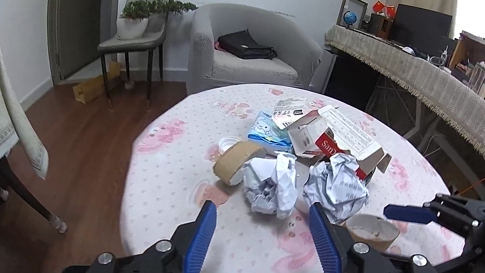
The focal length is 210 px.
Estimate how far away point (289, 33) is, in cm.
117.3
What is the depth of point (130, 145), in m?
0.92
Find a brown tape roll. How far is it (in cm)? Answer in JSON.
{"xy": [230, 162], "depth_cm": 18.3}
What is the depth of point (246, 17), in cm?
127.1
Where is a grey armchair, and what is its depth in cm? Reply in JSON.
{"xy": [213, 68], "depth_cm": 95.3}
